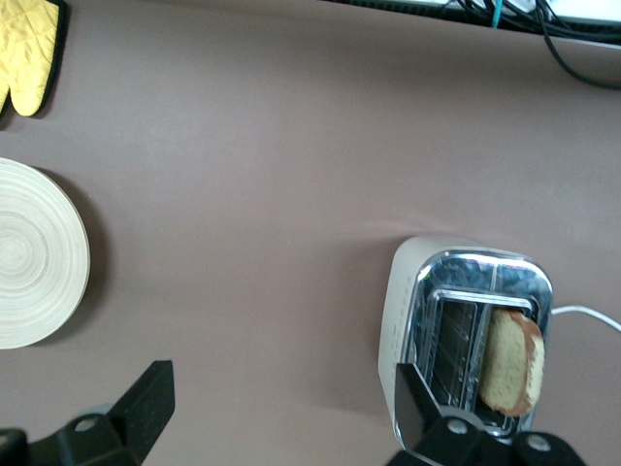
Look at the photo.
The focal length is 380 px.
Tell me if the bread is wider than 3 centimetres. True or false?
true
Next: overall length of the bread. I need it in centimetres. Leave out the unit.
11
